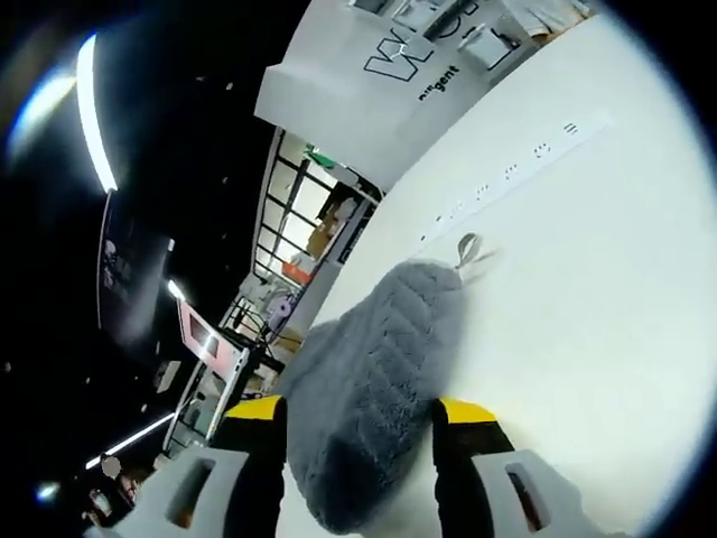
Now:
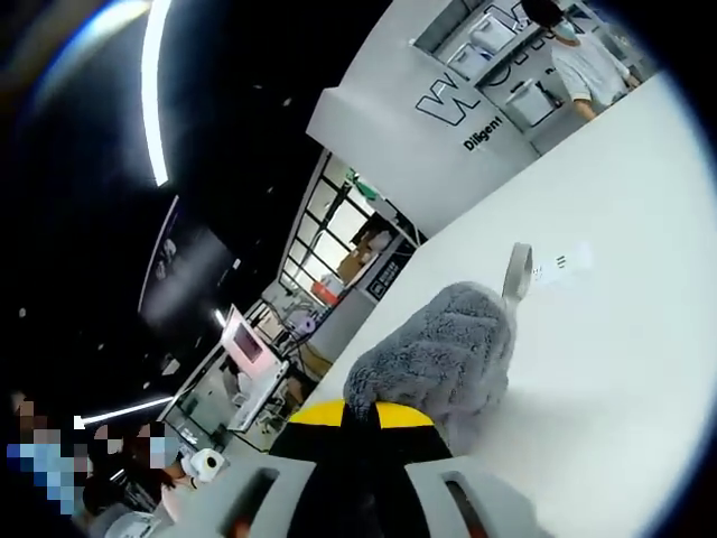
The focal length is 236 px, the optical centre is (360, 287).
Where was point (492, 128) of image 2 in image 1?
[447, 78]
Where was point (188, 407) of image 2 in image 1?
[191, 419]
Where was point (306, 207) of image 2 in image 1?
[267, 192]
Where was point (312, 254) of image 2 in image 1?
[281, 239]
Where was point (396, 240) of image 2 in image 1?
[361, 205]
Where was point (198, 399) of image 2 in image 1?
[200, 409]
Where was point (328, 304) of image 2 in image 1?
[302, 283]
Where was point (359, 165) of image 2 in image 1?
[312, 137]
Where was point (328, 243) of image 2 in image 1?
[295, 224]
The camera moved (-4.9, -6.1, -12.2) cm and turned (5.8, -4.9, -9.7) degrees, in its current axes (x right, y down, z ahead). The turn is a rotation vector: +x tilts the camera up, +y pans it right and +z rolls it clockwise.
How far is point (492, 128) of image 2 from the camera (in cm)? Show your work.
Same point in image 1: (447, 78)
Lens distortion: too large to triangulate
Estimated depth: about 153.5 cm
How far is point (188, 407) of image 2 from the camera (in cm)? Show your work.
Same point in image 1: (191, 419)
Lens distortion: too large to triangulate
Estimated depth: about 428.8 cm
